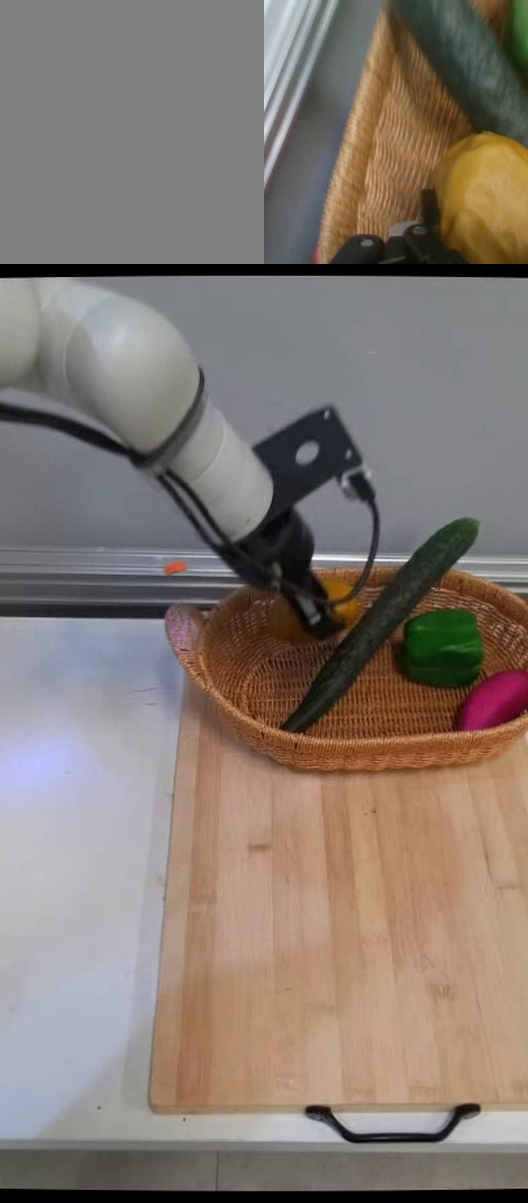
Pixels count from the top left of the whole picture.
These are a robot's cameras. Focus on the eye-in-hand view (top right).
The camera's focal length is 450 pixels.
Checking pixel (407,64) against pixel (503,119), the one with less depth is pixel (503,119).
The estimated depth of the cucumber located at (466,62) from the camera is 0.227 meters.
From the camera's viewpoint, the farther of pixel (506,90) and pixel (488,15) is pixel (488,15).
